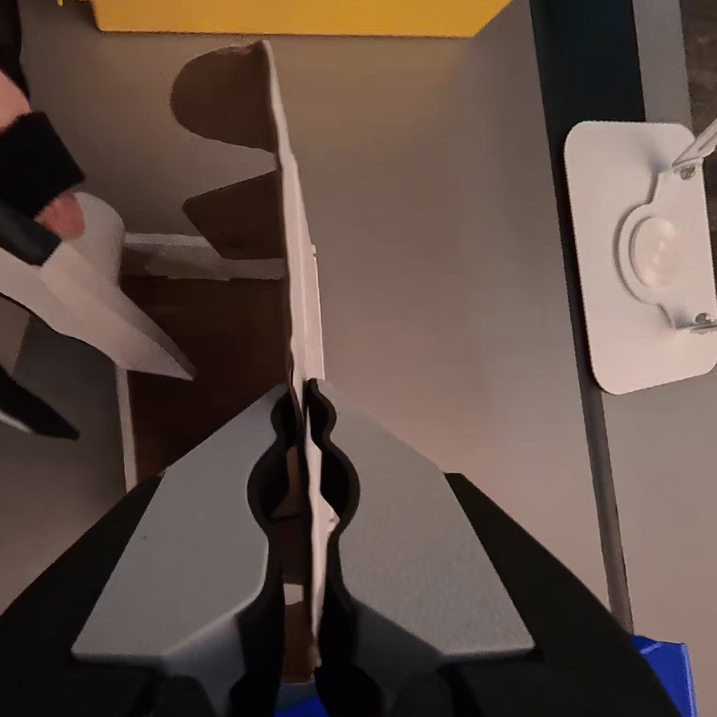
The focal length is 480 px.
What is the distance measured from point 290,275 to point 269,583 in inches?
2.92

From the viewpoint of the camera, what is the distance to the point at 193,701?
5.1 cm

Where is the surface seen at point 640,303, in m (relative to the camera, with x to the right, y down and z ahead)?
(0.242, -0.042, 0.457)

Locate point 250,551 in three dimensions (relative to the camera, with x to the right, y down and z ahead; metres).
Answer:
(-0.018, 0.032, 0.074)

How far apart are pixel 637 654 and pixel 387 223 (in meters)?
0.32

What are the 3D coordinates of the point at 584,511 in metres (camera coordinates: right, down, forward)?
(0.187, 0.132, 0.410)

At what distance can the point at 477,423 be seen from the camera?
37.2 centimetres

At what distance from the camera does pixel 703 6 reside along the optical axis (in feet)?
6.06

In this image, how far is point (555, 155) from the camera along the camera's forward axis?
1.427 ft

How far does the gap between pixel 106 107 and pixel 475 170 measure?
256 millimetres

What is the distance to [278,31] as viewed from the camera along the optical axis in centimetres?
32.9

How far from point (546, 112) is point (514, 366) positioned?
0.21 metres

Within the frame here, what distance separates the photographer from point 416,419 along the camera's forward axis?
349 mm

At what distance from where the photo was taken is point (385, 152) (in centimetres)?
36.2

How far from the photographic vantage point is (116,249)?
7.04 inches

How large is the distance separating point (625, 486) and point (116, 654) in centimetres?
46.7

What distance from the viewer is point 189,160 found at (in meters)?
0.30
